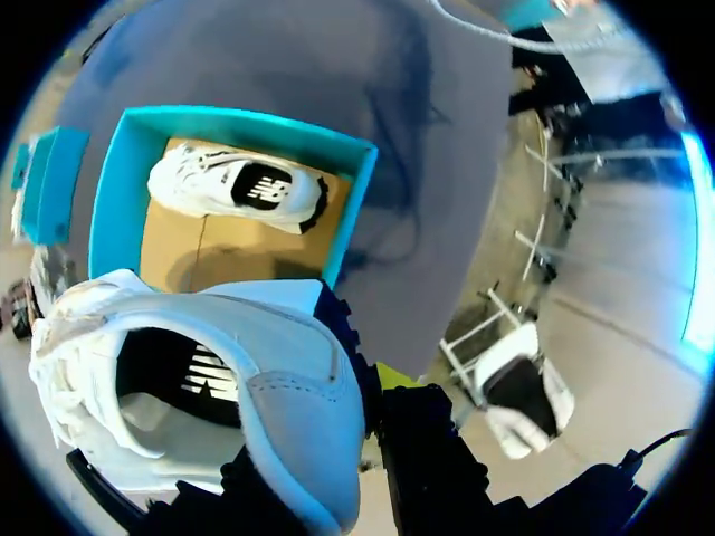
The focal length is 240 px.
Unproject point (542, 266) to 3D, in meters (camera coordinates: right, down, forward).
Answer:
(1.270, -0.051, 1.237)

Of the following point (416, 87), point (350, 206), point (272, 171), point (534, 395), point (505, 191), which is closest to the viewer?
point (350, 206)

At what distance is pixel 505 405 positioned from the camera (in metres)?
0.738

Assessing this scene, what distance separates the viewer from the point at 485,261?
123.3 cm

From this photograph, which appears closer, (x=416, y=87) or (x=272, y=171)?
(x=272, y=171)

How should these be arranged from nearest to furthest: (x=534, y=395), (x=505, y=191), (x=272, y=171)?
1. (x=272, y=171)
2. (x=534, y=395)
3. (x=505, y=191)

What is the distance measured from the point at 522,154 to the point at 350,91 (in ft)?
4.770

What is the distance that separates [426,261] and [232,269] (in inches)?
12.24

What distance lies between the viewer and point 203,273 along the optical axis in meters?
0.333

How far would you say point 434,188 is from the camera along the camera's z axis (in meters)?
0.350

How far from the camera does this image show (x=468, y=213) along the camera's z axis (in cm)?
36.5

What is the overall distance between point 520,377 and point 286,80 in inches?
50.04

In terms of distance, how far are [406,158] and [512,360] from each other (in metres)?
1.052

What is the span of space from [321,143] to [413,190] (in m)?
0.183

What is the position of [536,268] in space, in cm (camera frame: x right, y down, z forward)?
(126.5, -3.7, 129.4)

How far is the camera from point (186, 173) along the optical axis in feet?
0.731

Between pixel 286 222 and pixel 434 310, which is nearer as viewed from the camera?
pixel 286 222

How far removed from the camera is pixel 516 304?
1.302 metres

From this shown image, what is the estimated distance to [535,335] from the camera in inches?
34.56

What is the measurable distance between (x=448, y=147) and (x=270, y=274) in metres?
0.358

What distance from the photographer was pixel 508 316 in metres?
1.125

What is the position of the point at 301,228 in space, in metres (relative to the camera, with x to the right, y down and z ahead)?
(-0.076, -0.064, 0.321)
